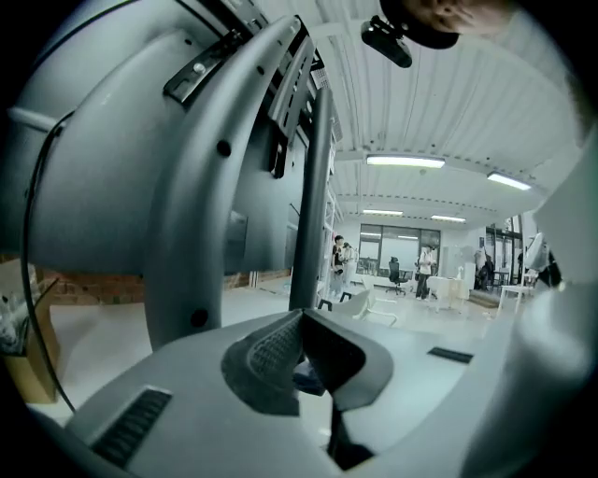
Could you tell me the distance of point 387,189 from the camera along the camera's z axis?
3.14 m

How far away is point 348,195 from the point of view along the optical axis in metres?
3.87

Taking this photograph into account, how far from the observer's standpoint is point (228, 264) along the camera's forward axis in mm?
169

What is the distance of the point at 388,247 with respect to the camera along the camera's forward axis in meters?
4.64

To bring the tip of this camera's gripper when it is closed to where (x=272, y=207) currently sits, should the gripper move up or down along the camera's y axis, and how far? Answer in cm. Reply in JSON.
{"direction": "up", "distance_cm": 11.4}

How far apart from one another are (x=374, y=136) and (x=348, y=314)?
2401 mm

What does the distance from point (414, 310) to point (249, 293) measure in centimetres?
352.5

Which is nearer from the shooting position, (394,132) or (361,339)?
(361,339)

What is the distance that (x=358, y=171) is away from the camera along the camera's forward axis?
2701mm

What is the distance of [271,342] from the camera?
2.85 inches

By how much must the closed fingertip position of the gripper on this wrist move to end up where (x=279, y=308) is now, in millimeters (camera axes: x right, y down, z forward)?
(-161, 489, 942)

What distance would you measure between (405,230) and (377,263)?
1.60m

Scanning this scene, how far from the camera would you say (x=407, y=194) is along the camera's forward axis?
3068 mm

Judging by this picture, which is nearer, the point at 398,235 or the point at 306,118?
the point at 306,118

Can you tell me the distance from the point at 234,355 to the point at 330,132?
39.3 cm

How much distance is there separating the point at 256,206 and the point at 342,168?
306.1 cm

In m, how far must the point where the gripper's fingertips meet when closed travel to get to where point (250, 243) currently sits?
0.14

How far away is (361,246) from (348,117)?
4364mm

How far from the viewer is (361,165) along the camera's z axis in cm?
249.4

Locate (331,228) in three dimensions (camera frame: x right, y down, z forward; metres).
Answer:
(0.501, -0.189, 2.172)

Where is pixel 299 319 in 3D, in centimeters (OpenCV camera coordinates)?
(0.0, 6.0, 9.9)

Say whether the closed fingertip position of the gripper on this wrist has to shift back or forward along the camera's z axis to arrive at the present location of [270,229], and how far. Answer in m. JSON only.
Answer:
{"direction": "forward", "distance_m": 0.140}

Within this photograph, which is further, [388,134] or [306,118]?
[388,134]

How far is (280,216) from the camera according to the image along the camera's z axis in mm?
282

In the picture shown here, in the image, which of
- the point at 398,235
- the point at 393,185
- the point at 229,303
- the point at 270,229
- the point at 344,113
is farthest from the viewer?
the point at 398,235

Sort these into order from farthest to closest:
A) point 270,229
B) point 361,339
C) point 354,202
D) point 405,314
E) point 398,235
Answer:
point 398,235
point 354,202
point 405,314
point 270,229
point 361,339

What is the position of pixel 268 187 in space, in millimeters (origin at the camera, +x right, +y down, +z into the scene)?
(-55, -96, 242)
